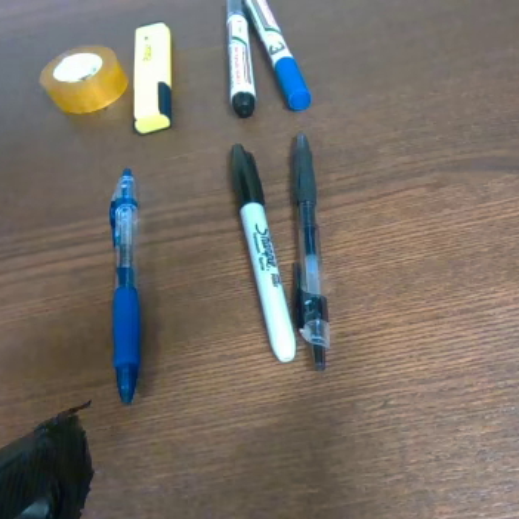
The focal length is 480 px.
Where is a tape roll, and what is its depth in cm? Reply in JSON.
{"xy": [85, 82], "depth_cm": 32.3}
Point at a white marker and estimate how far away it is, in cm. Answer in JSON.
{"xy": [249, 190], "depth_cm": 25.6}
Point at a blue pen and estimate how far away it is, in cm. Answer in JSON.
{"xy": [124, 207], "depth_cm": 26.4}
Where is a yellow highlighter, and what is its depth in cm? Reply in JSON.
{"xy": [154, 36], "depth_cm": 34.9}
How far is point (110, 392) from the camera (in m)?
0.21
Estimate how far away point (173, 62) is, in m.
0.35
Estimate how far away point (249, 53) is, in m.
0.32
